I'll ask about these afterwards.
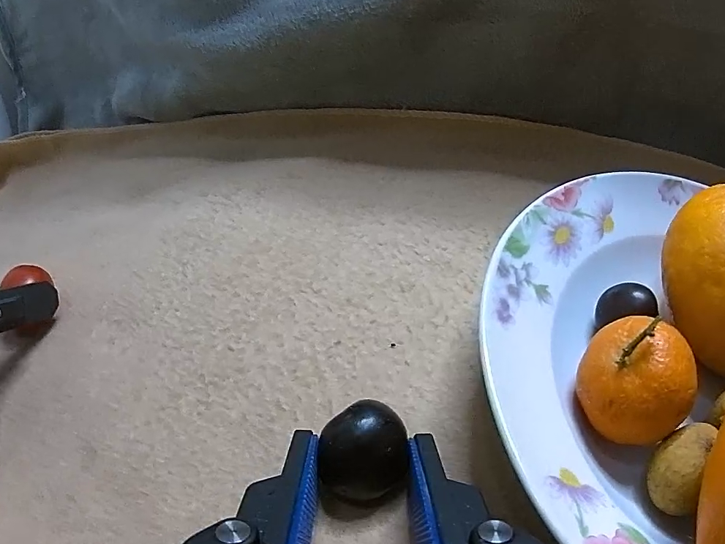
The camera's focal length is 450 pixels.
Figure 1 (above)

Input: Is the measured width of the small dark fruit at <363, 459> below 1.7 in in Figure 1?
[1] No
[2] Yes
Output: 2
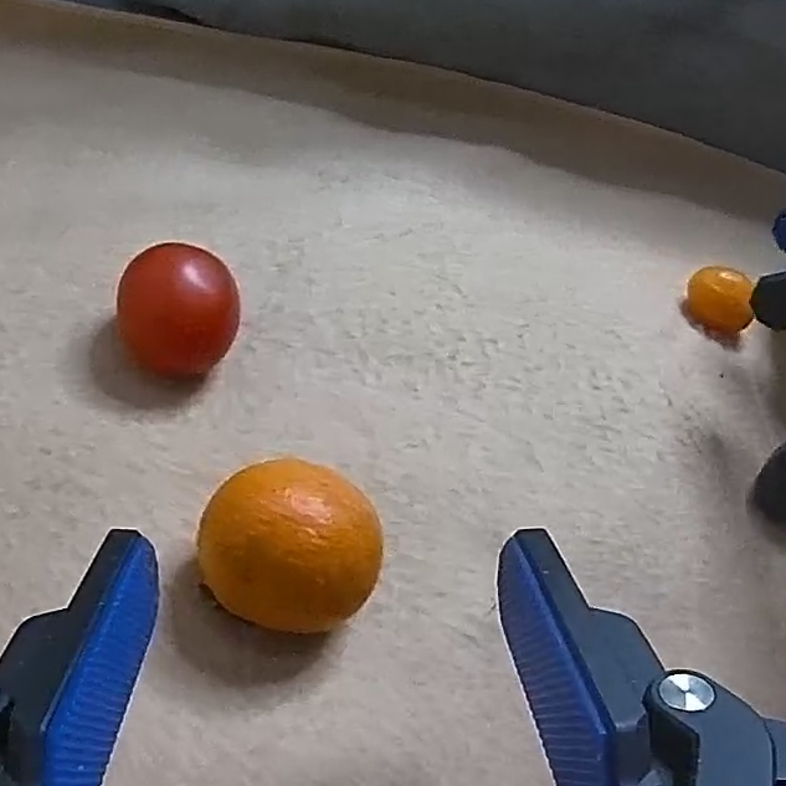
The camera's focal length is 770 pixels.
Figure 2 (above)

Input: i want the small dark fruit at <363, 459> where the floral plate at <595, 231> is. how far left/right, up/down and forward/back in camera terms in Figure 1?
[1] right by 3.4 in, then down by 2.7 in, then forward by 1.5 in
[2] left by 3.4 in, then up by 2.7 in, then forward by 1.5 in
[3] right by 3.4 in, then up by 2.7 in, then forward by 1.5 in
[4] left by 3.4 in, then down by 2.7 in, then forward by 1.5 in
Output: 3
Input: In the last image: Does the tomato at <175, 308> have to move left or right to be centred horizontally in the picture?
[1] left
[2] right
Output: 2
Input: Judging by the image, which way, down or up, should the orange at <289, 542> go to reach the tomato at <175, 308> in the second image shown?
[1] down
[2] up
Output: 2
